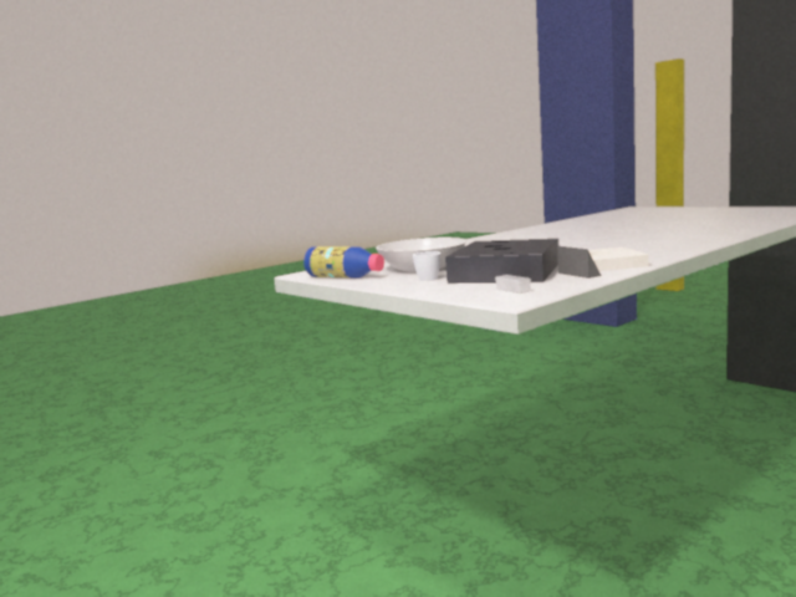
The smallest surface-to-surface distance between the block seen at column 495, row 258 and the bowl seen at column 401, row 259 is 0.9 centimetres.
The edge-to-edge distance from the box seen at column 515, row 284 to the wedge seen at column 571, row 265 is 11.9 centimetres.
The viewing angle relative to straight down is 79°.
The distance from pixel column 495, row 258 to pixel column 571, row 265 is 12.4 centimetres.
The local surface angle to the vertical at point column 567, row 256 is 0°.
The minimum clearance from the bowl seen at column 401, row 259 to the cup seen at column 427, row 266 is 1.4 centimetres.
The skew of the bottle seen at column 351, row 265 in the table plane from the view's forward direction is 57°.
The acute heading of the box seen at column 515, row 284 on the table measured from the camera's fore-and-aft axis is 31°.
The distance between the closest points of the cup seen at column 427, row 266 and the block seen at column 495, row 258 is 2.2 centimetres.
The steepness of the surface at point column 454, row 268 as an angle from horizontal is 90°.
